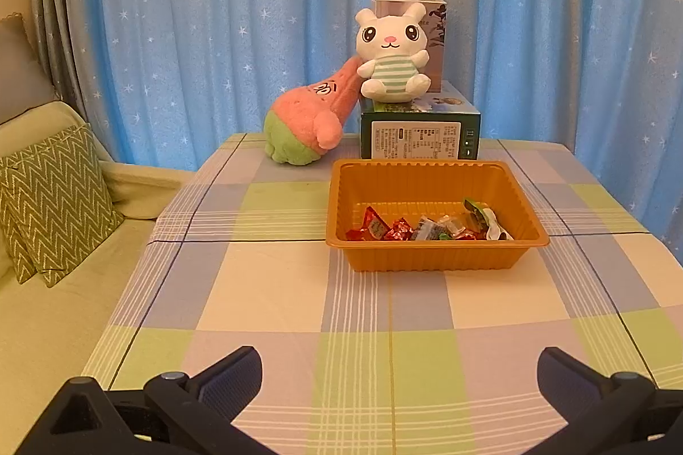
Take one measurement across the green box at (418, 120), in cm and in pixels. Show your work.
Actual size ≈ 20.5 cm
Endpoints: (360, 120), (480, 120)
Size in pixels = 480 - 360 = 120 px
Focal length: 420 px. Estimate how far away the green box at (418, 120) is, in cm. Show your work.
Distance from the camera = focal length · actual size / size in pixels = 420 · 20.5 / 120 = 71.8 cm
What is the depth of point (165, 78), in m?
1.125
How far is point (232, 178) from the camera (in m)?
0.733
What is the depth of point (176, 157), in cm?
129.5
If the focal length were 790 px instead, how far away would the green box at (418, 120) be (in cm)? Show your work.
Distance from the camera = focal length · actual size / size in pixels = 790 · 20.5 / 120 = 135.0 cm
